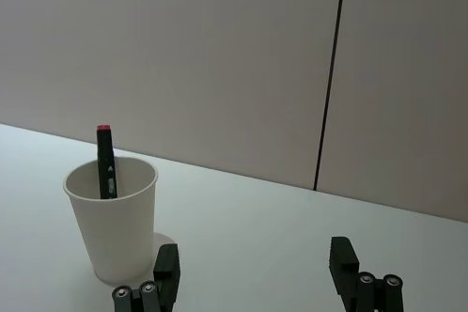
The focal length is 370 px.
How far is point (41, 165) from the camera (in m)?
0.60
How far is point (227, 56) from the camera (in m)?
0.53
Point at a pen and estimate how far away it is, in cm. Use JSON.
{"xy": [106, 162], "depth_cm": 38.7}
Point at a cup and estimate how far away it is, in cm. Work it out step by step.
Pixel: (117, 226)
Opposite edges: (81, 231), (153, 204)
Apparent size = √((153 − 81)² + (231 − 204)²) = 77 px
True size ≈ 7.2 cm
Distance from the camera = focal length × true size ÷ apparent size = 370 × 7.2 ÷ 77 = 34.6 cm
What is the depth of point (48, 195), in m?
0.53
